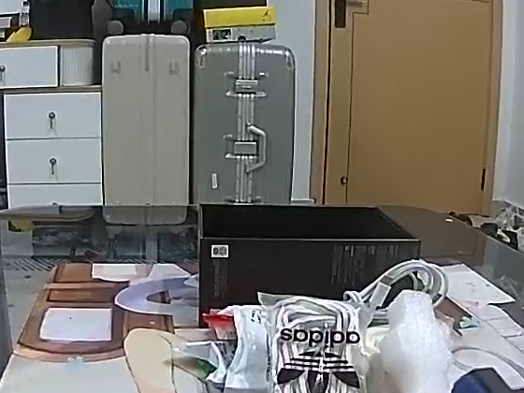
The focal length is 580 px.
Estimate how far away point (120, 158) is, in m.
1.943
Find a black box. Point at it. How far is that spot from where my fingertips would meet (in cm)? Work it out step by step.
Where the fingertips would meet: pixel (208, 355), depth ~ 13.1 cm
Black box: pixel (252, 248), depth ~ 43.0 cm
Ahead = object depth - fingertip depth = 43.0 - 13.1 = 29.9 cm
Right of the fingertips ~ 3.2 cm
Down from the fingertips ~ -0.3 cm
Total distance = sqrt(ahead**2 + right**2 + down**2) = sqrt(29.9**2 + 3.2**2 + (-0.3)**2) = 30.1 cm
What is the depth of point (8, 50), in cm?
181.8
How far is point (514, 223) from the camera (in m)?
2.013
